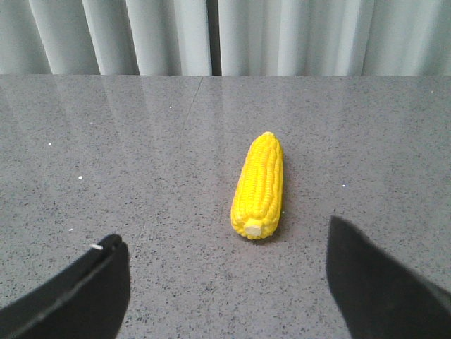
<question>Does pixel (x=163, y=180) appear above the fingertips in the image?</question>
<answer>Yes.</answer>
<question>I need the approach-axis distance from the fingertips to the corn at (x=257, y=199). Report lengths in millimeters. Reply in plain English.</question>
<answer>Projected onto the approach axis, the distance from the fingertips to the corn at (x=257, y=199) comes to 210 mm.</answer>
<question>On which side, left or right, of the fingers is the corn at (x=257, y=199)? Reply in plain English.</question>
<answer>Aligning the TCP with the corn at (x=257, y=199) requires a shift to the right.</answer>
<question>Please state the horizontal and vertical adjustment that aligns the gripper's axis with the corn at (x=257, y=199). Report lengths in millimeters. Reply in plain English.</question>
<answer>To line the gripper up with the corn at (x=257, y=199) in its own frame, it should move 29 mm to the right and 84 mm down.</answer>
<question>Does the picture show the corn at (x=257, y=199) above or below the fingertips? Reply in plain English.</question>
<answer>In the picture, the corn at (x=257, y=199) is above the fingertips.</answer>
